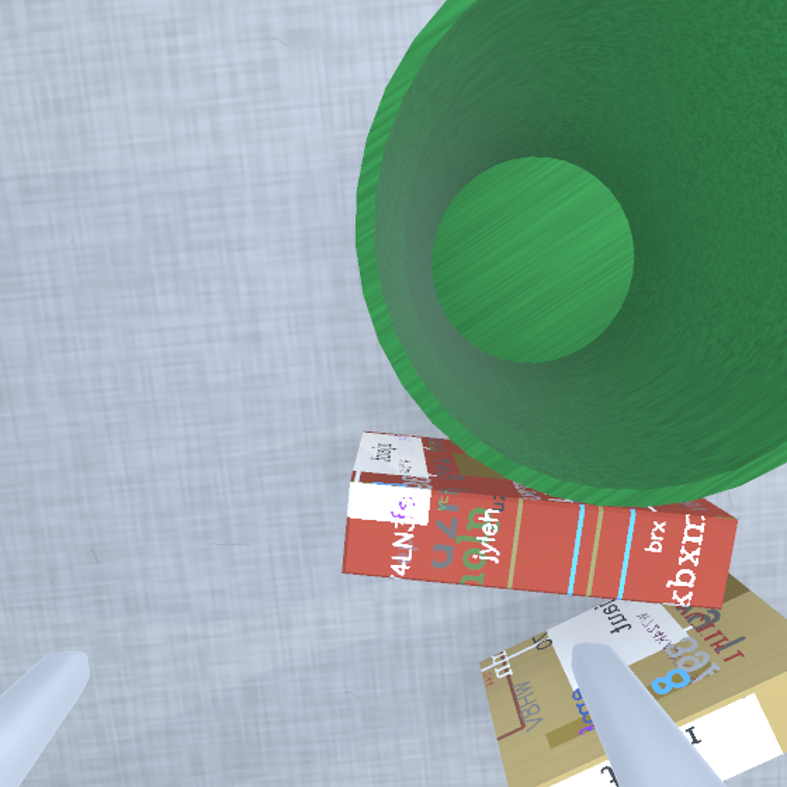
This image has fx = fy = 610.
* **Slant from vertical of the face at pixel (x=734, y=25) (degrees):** 10
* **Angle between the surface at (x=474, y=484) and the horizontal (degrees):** 90
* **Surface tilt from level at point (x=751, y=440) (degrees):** 81
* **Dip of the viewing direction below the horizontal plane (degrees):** 82
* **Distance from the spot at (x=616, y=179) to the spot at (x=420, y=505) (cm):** 10
